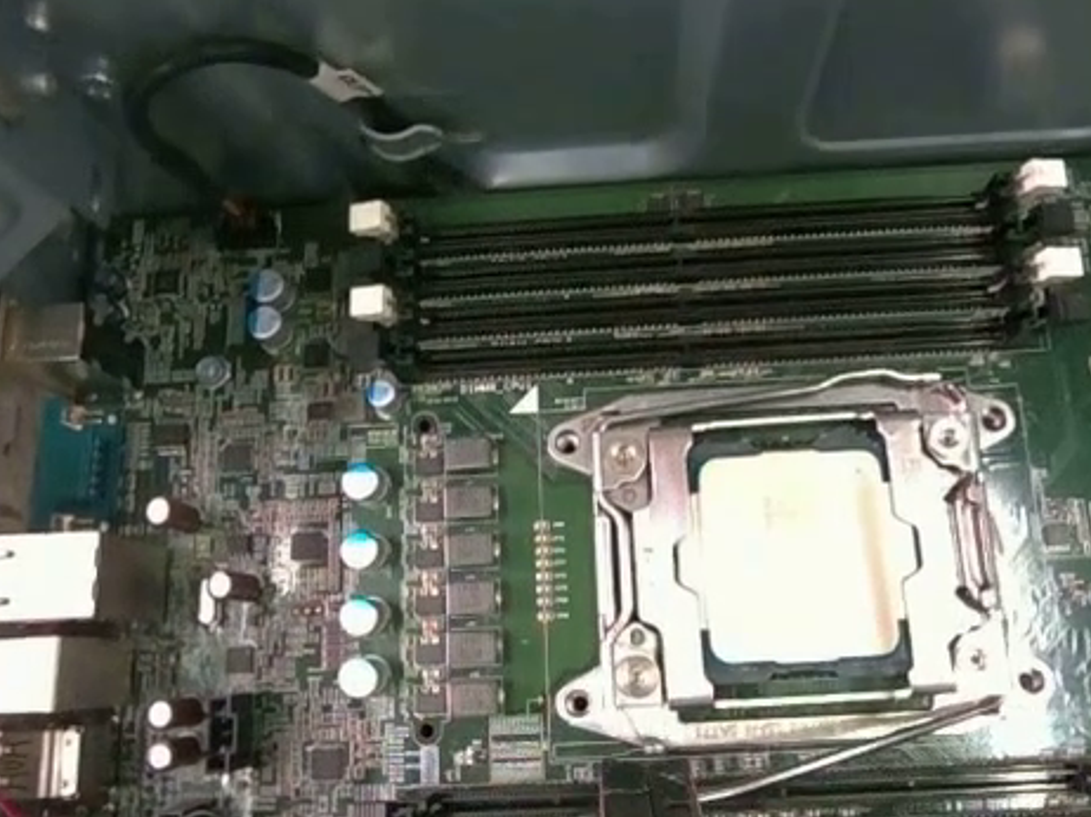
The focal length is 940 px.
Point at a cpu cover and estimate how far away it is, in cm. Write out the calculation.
Location: (641, 544)
Edge pixels: (597, 578), (998, 537)
Span in pixels = sqrt((998 - 597)^2 + (578 - 537)^2) = 403 px
Actual span: about 8.5 cm
Depth = focal length * actual span / span in pixels = 940 * 8.5 / 403 = 19.8 cm
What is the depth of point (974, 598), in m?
0.192
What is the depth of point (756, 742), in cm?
19.1
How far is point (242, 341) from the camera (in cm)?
21.8
